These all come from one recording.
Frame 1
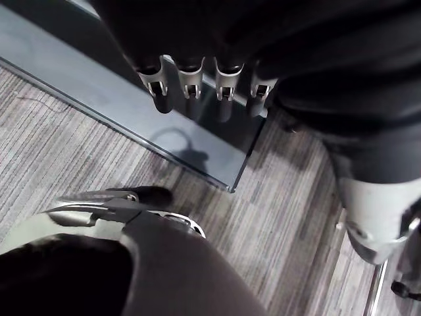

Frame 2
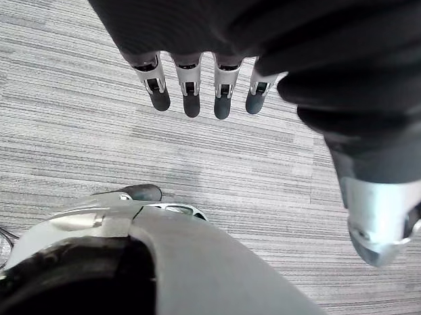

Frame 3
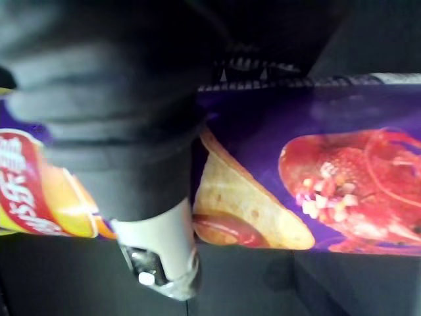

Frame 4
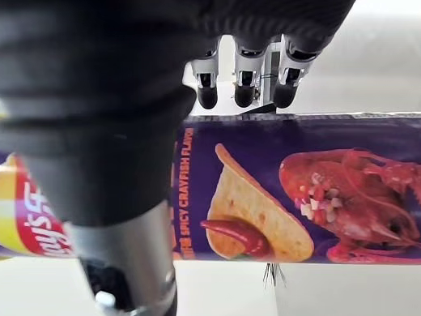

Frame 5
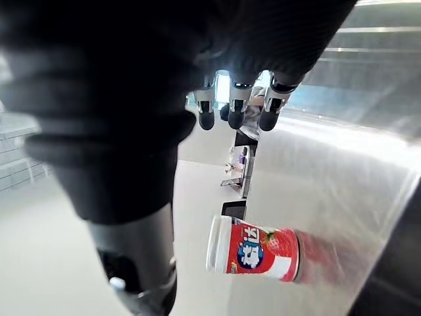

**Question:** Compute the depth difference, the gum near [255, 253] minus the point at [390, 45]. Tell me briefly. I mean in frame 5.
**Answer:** Around 7.4 centimetres deeper.

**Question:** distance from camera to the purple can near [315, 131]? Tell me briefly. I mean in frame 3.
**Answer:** 7.0 centimetres from the camera.

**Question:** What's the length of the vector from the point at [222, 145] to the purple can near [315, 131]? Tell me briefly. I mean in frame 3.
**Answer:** About 3.3 centimetres.

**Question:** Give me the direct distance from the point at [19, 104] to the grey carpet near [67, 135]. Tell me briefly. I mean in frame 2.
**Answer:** Looks like 13.5 centimetres.

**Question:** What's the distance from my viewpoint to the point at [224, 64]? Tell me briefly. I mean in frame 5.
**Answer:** Estimated at 9.7 centimetres.

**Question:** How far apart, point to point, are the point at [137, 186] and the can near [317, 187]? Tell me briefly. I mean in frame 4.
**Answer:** About 5.7 centimetres.

